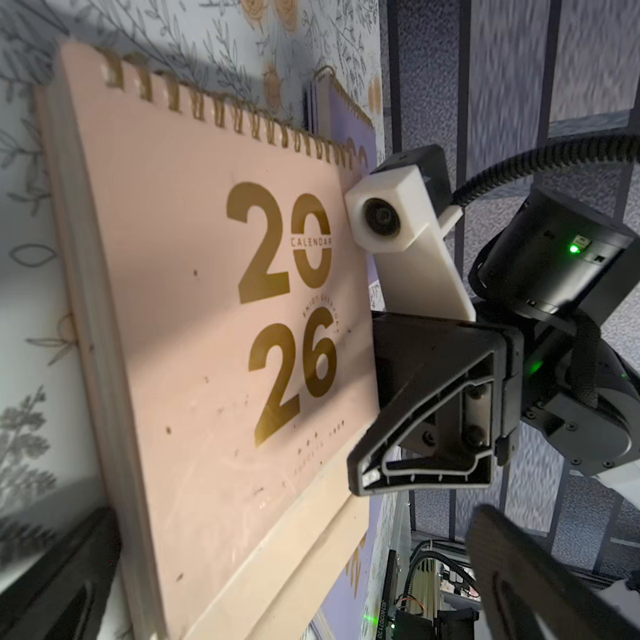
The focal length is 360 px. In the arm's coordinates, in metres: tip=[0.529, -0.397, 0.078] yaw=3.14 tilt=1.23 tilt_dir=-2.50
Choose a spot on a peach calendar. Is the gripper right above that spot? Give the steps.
Peach calendar: at (194, 498)
Where the gripper would land: (216, 507)
Error right in the picture ≈ -0.009 m
Error up in the picture ≈ 0.004 m
Picture right, in the arm's axes = (cos(yaw), sin(yaw)) = (cos(3.14), sin(3.14)) = (-1.000, 0.002)
Picture up, in the arm's axes = (-sin(yaw), cos(yaw)) = (-0.002, -1.000)
Move = error right * picture right + error up * picture up = -0.009 * (-1.000, 0.002) + 0.004 * (-0.002, -1.000) = (0.009, -0.004) m
Target = tip + move = (0.529, -0.397) + (0.009, -0.004) = (0.538, -0.401) m
Length of the move = sqrt(0.009^2 + (-0.004)^2) = 0.010 m
Lined up (within 0.02 m)? 0.010 < 0.02, so yes
